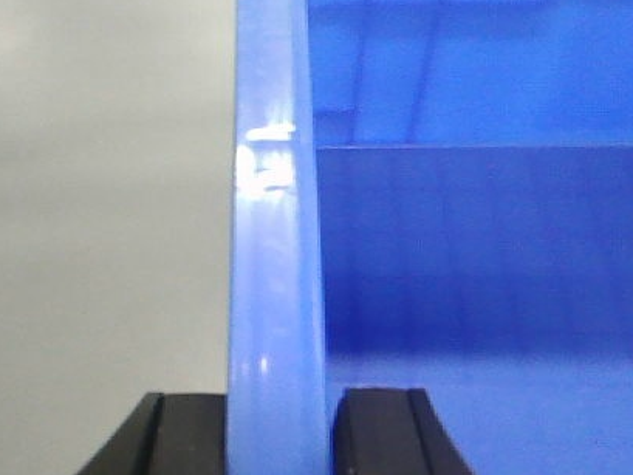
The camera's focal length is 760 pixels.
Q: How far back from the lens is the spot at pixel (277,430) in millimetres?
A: 101
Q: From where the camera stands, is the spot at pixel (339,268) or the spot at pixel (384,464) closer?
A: spot at pixel (384,464)
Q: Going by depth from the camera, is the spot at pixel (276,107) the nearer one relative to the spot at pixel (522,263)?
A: yes
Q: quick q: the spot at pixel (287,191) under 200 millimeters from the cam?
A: yes
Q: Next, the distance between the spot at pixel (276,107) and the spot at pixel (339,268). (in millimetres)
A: 206
